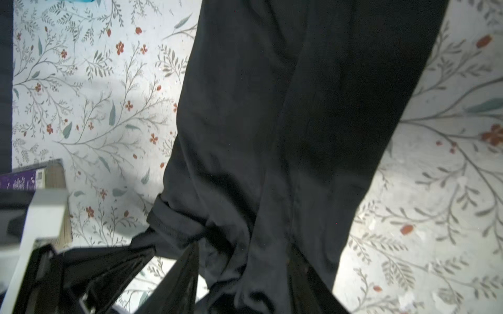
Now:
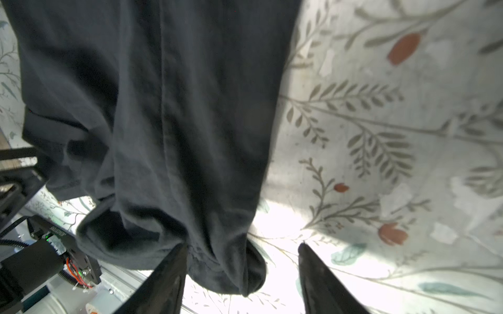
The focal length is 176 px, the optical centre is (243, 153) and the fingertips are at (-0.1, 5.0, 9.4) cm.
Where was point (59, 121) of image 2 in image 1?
[185, 215]
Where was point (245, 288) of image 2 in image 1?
out of view
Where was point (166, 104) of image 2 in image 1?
[293, 229]
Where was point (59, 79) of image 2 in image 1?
[213, 195]
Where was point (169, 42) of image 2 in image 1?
[297, 197]
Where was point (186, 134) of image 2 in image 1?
[298, 245]
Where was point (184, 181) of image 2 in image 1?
[289, 278]
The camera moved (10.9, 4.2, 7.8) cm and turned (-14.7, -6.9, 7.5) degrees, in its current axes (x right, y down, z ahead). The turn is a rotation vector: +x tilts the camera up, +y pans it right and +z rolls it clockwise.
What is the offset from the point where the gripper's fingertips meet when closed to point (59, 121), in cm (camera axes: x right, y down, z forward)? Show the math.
Match in image 1: (185, 215)
Lens distortion: small
With the camera's turn undone = (185, 215) rotated by (14.7, 6.9, -7.5) degrees = (215, 172)
Parallax in x = 215 - 59 = 156 px
Pixels from centre = 215 - 243 = -28 px
Depth = (focal length · move right - pixels from centre · move ahead) / parallax = (176 · 10.9 - (-28) · 7.8) / 156 = (1918.4 - (-218.4)) / 156 = 2136.8 / 156 = 13.7 cm
Right of the camera ≈ -14.3 cm
Down from the camera ≈ -2.3 cm
Offset = (right, down, depth) - fingertips = (-14.3, -2.3, 13.7) - (-0.1, 5.0, 9.4) = (-14.2, -7.3, 4.3) cm
Would closing now pinch that exact spot? no
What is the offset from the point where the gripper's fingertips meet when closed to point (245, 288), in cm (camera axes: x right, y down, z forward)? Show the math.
Match in image 1: out of view, so can't triangulate
Depth ≈ 12.7 cm
Right of the camera ≈ 0.2 cm
Down from the camera ≈ 9.2 cm
Offset = (right, down, depth) - fingertips = (0.2, 9.2, 12.7) - (-0.1, 5.0, 9.4) = (0.3, 4.2, 3.3) cm
Would closing now pinch that exact spot? no
